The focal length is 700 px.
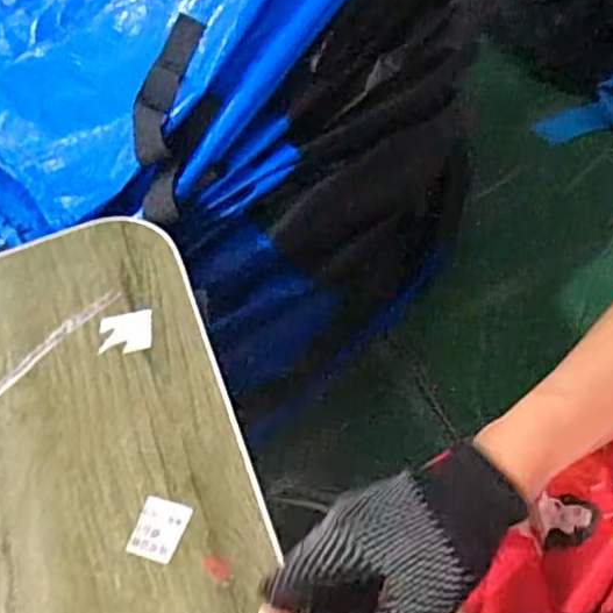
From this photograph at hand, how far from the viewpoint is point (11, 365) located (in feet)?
1.706

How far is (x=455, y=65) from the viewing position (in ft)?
2.192

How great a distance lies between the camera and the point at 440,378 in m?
0.895

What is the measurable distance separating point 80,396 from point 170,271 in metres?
0.101

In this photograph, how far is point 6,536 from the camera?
453 mm

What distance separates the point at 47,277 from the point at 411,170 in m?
0.361

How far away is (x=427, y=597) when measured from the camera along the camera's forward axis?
33.4cm

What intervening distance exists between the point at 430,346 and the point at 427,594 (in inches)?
22.36

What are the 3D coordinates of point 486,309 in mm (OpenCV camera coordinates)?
(238, 2, 900)

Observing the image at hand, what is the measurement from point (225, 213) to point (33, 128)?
0.221 m

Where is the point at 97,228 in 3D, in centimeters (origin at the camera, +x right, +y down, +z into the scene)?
(-15.2, -6.3, 56.5)

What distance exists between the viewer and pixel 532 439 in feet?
1.195

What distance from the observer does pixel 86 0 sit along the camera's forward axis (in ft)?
2.344

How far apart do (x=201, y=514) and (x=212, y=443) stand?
1.56 inches

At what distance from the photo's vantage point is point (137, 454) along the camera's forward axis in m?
0.467

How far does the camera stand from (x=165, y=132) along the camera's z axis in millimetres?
572

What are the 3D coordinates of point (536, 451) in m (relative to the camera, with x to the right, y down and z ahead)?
(0.121, 0.074, 0.364)
